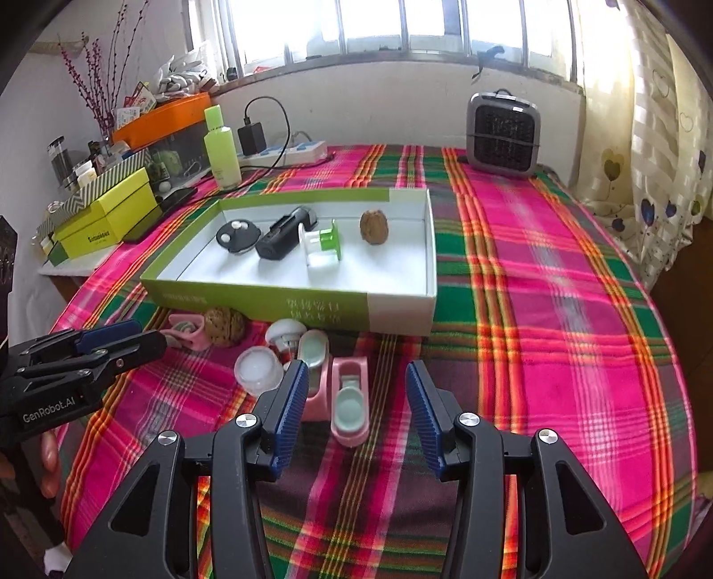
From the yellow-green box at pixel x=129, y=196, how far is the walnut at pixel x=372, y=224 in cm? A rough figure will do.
49
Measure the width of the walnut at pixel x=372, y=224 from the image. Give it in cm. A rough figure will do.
2
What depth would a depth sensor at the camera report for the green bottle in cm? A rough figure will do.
35
